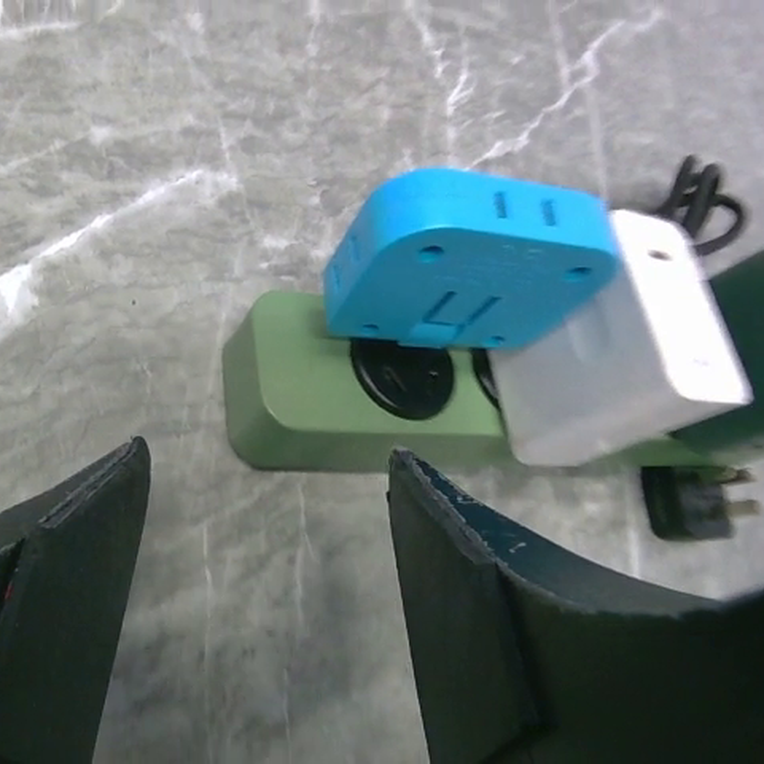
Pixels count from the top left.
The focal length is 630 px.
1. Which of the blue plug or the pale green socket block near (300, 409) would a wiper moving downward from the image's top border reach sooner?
The blue plug
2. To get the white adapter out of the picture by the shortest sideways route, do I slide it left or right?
Right
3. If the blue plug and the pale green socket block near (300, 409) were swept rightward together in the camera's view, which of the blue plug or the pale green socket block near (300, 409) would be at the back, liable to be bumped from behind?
The pale green socket block
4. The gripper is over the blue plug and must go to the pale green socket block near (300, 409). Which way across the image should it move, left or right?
Left
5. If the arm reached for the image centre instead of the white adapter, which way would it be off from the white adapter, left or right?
Left
